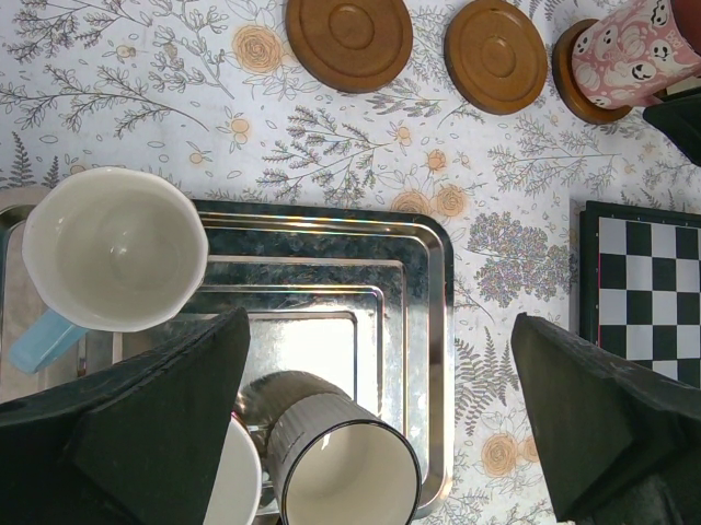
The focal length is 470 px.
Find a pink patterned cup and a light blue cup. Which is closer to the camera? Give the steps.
Pink patterned cup: pixel (664, 41), depth ≈ 38.1 cm
Light blue cup: pixel (116, 241), depth ≈ 32.2 cm
Depths: 32.2 < 38.1
Closer: light blue cup
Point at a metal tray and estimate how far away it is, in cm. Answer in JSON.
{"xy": [335, 273], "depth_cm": 38.6}
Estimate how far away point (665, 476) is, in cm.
7.1
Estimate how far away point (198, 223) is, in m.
0.248
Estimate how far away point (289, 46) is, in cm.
38.3
